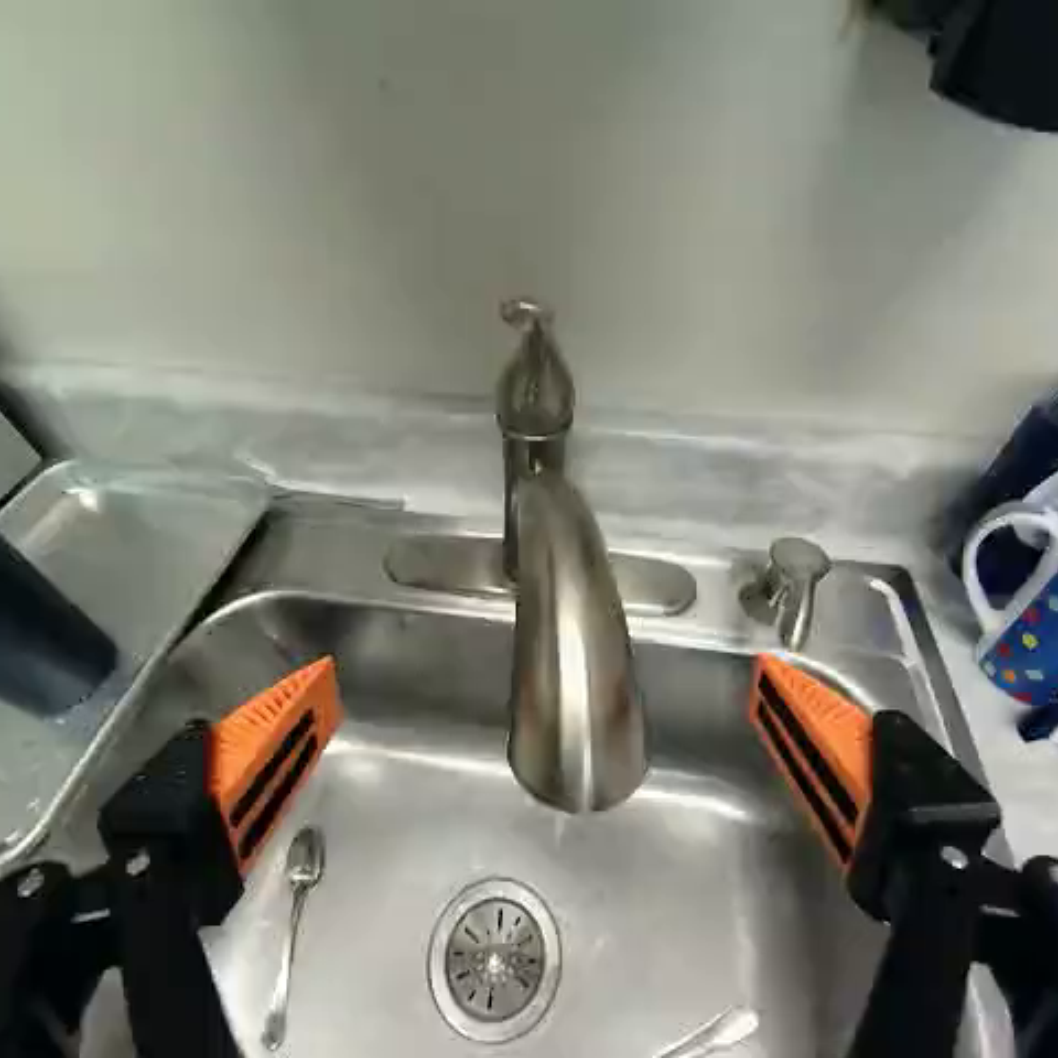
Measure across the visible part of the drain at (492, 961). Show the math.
True span ≈ 11.4 cm
Edges: (428, 961), (560, 961)
Apparent span = 560 - 428 = 132 px
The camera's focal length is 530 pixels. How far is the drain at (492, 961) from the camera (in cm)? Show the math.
Distance = focal length · true span / apparent span = 530 · 11.4 / 132 = 45.8 cm
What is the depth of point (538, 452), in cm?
32.3
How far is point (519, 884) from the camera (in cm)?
48.6
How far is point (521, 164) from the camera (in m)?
0.317
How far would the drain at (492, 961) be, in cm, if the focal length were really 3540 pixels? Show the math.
Distance = focal length · true span / apparent span = 3540 · 11.4 / 132 = 305.7 cm
